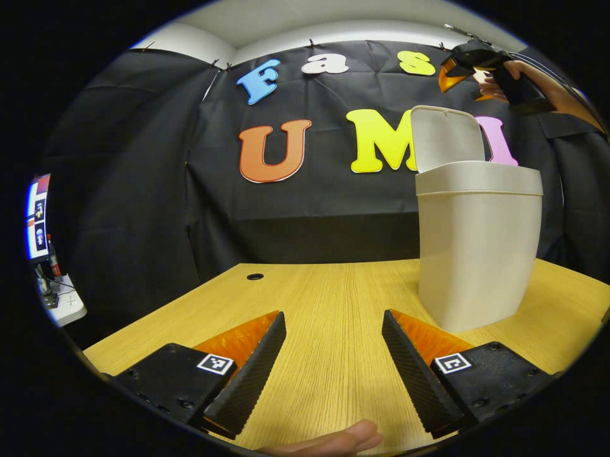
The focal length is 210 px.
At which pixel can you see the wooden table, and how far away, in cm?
(327, 298), 41.6 cm

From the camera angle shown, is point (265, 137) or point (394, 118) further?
point (265, 137)

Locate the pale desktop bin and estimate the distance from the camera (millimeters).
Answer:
(479, 248), 179 millimeters

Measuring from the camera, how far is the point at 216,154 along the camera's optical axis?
0.738m

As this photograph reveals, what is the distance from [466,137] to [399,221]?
14.82 inches

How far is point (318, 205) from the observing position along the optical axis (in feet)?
2.201

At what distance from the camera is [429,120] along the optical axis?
0.308 meters

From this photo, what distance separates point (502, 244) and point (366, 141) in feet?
1.971

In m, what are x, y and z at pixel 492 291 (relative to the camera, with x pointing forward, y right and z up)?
(0.175, 0.252, -0.099)

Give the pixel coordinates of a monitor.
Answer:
(37, 218)

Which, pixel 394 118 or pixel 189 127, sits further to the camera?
pixel 189 127

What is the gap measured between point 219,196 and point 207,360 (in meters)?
0.760

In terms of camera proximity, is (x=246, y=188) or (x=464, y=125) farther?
(x=246, y=188)

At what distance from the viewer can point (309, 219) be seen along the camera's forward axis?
0.677 m

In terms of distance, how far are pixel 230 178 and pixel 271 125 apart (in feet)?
0.923

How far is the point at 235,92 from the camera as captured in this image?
73.2cm

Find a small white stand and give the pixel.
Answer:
(62,308)

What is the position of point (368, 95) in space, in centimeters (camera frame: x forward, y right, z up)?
(61.9, 22.2, 61.0)

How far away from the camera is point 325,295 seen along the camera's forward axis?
0.435 metres

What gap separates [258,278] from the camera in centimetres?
58.2

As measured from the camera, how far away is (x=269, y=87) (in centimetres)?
70.4
